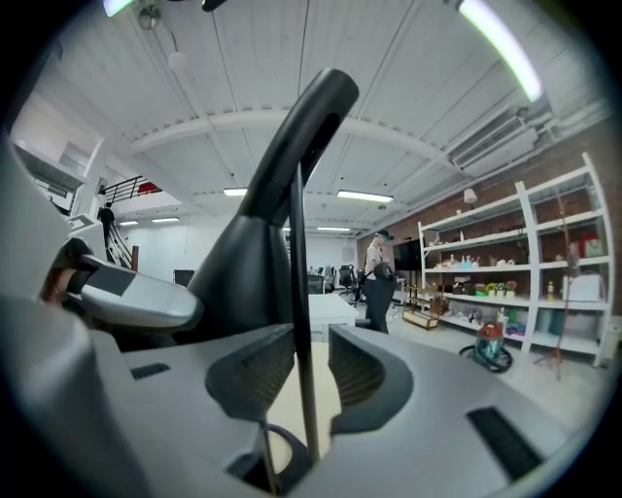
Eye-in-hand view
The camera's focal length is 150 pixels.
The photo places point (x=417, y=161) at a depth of 2.0 metres.
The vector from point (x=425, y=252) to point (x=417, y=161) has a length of 1.8 metres.
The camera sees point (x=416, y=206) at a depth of 3.4 metres.
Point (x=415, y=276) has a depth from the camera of 3.1 metres.
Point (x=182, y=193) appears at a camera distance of 2.6 metres.
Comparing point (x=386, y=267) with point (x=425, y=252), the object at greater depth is point (x=425, y=252).
